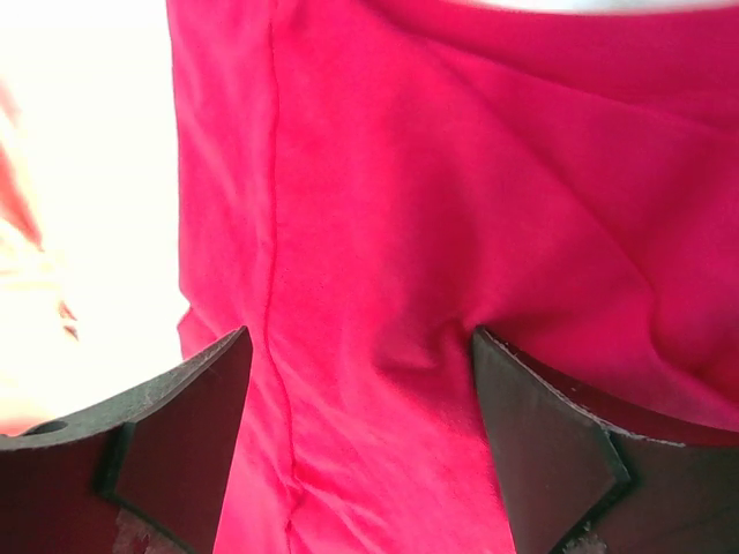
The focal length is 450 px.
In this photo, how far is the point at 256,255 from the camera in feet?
0.60

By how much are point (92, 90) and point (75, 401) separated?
0.923ft

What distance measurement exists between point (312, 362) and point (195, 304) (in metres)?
0.08

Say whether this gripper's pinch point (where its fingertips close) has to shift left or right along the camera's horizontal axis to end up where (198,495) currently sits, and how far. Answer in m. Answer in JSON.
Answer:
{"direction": "left", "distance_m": 0.036}

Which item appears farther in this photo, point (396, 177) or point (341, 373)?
point (341, 373)

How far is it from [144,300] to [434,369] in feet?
0.67

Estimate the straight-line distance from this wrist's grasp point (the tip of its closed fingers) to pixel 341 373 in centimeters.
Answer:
2.9

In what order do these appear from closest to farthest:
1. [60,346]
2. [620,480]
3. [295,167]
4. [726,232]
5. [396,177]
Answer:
[620,480]
[726,232]
[396,177]
[295,167]
[60,346]

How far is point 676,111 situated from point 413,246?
0.07m

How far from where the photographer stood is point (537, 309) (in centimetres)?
13.0

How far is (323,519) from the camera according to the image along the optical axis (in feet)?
0.70

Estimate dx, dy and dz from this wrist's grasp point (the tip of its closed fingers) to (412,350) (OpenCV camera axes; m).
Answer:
(0.017, 0.004, 0.004)

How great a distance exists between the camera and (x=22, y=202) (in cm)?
32.1

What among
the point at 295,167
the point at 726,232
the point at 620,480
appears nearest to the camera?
the point at 620,480

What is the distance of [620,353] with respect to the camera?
12.0cm

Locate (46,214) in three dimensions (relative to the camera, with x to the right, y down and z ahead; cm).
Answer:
(-23.3, -4.7, 32.4)

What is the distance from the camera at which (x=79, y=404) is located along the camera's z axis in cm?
39.6

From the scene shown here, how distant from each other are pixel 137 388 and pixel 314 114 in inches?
4.05

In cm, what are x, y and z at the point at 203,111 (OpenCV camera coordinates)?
(-6.7, -6.8, 18.3)

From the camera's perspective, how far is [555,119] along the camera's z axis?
11.6 cm

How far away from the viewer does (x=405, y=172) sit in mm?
139

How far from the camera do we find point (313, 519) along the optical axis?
217 mm

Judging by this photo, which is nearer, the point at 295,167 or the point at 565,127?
the point at 565,127

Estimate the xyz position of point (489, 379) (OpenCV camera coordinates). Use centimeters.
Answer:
(3.5, 2.9, 13.1)

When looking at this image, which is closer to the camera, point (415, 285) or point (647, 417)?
point (647, 417)

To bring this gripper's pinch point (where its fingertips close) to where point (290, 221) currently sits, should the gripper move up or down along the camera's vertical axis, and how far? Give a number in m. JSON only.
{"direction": "up", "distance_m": 0.042}

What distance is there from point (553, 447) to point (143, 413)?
77mm
